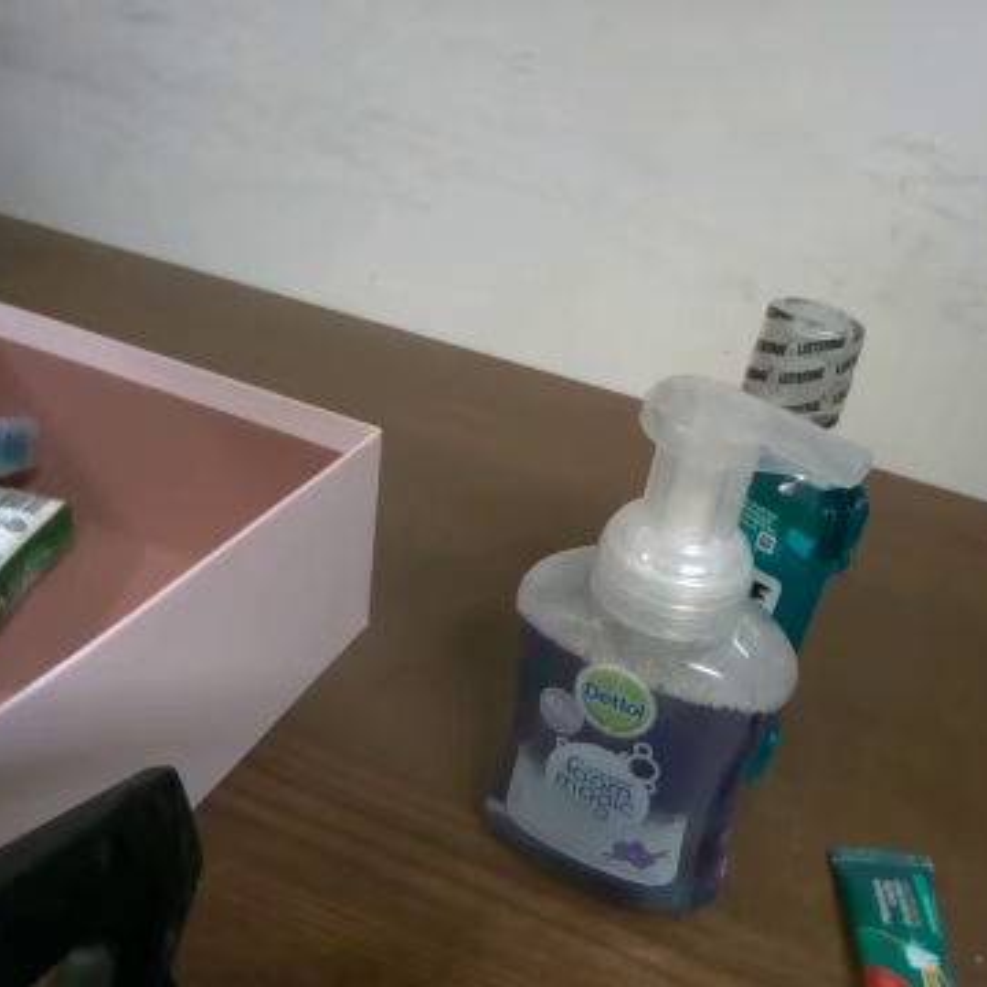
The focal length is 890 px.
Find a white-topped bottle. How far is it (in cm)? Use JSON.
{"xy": [656, 662], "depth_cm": 23.1}
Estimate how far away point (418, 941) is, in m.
0.26
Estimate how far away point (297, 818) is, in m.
0.28
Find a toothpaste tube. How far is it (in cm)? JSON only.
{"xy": [886, 878], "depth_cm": 29.7}
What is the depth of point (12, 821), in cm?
19.9
